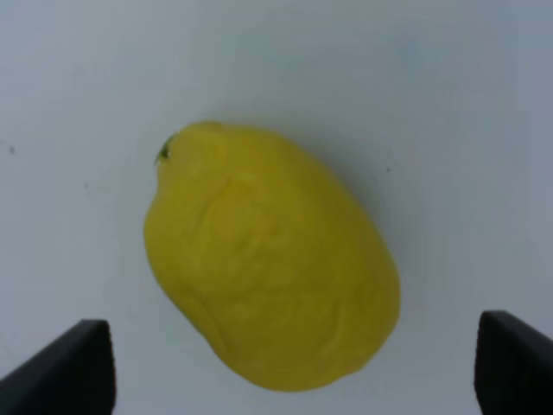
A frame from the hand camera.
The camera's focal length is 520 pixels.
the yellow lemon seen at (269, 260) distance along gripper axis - 0.03 meters.
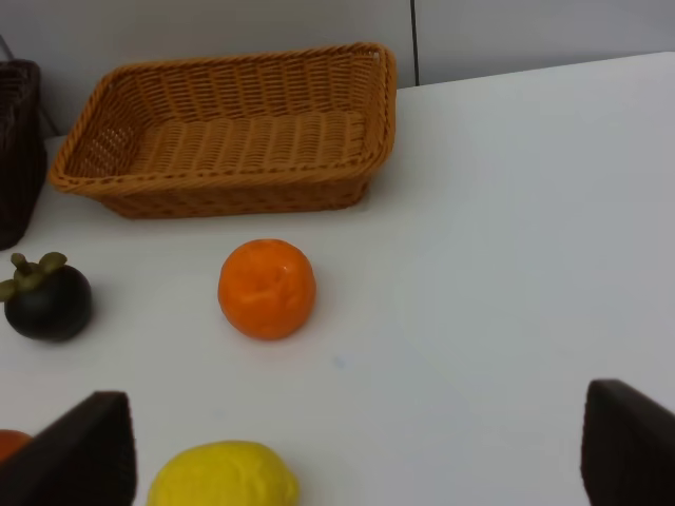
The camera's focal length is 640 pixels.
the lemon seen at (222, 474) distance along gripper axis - 0.18 meters.
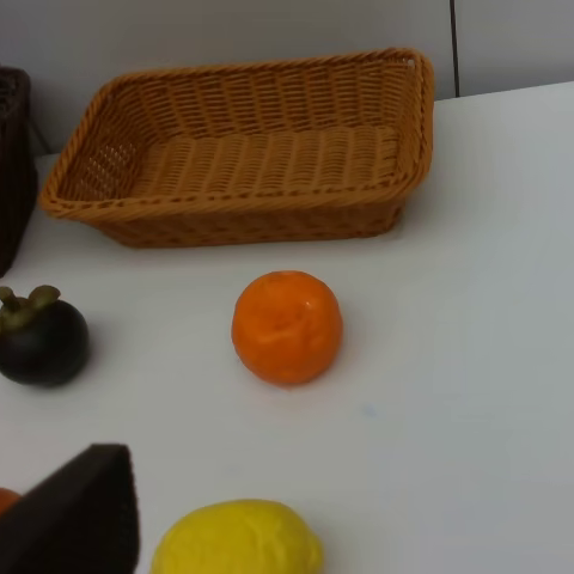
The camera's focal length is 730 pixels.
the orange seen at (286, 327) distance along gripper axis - 0.30 meters.
